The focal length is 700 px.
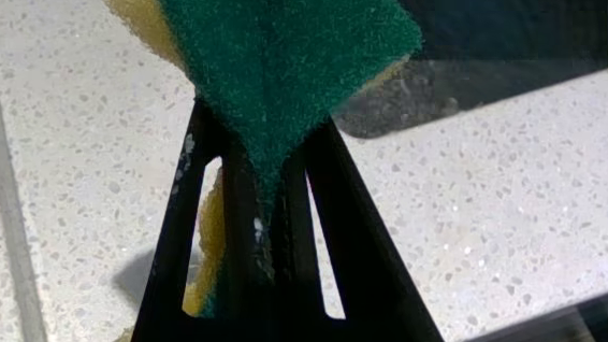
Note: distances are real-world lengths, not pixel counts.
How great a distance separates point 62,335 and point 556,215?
222 millimetres

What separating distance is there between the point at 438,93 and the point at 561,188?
293 mm

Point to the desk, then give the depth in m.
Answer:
(581, 186), 0.336 m

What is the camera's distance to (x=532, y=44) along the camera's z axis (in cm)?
65.4

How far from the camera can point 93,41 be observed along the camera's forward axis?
34.8 cm

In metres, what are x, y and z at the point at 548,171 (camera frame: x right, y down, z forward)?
(0.109, 0.000, 0.338)

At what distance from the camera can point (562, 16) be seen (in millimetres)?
672

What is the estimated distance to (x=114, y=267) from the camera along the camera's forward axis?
0.986 feet

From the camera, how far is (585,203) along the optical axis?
333 mm

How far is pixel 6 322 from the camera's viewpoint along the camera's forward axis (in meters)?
0.28

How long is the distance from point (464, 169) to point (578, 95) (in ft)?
0.23

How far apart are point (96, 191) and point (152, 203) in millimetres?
28

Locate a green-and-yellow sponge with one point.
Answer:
(271, 25)

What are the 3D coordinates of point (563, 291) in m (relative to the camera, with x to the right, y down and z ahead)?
(0.106, 0.050, 0.315)

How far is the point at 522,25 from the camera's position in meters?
0.66

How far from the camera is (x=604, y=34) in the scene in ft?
2.19
